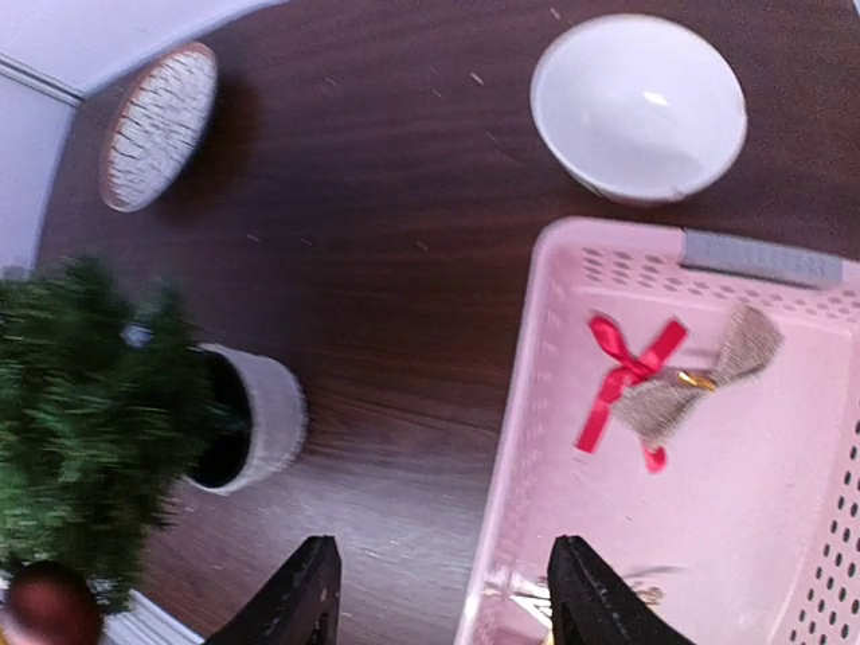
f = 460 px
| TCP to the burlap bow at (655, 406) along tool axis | 13.6 cm |
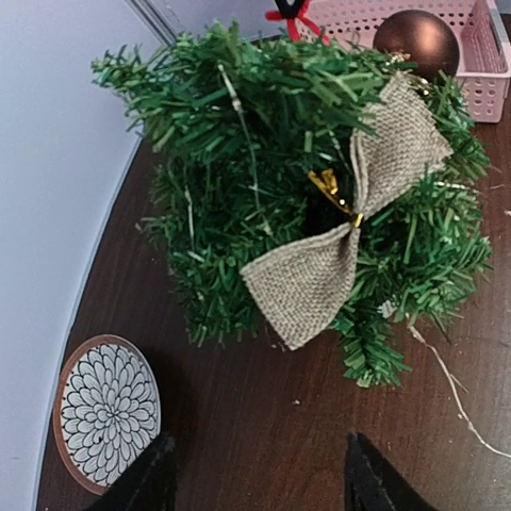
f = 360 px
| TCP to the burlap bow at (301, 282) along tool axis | 6.6 cm |
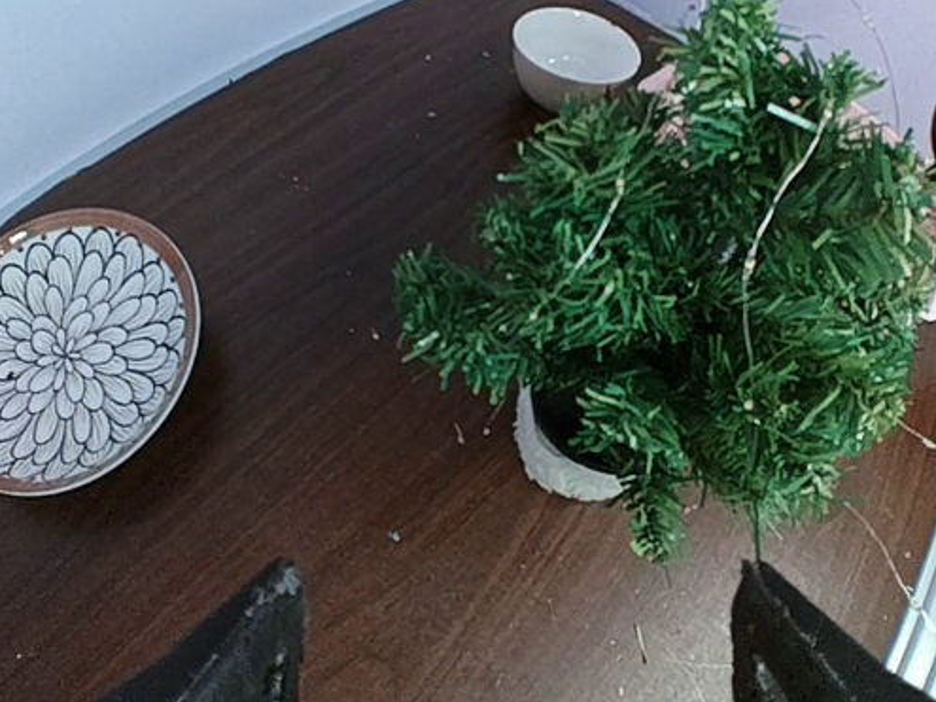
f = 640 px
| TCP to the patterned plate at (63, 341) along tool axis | 23.2 cm |
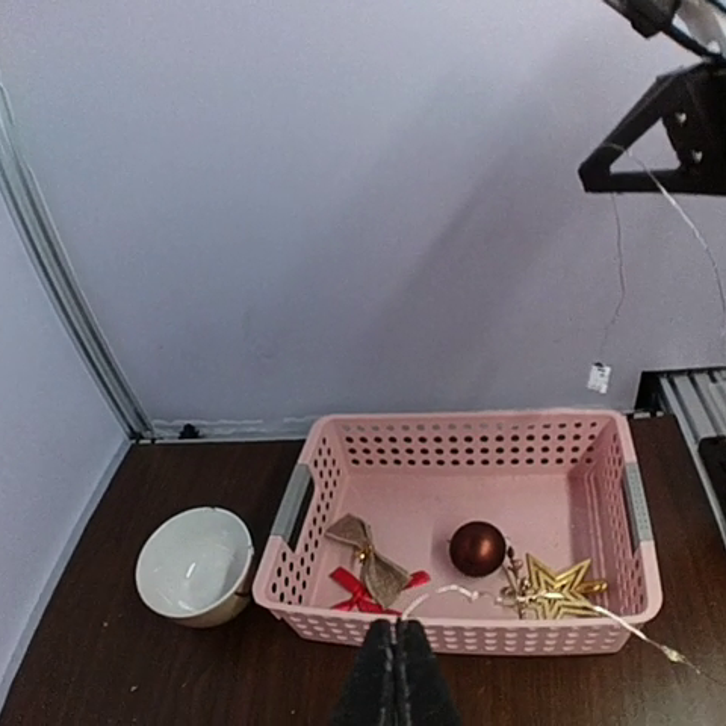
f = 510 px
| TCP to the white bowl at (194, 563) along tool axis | 26.6 cm |
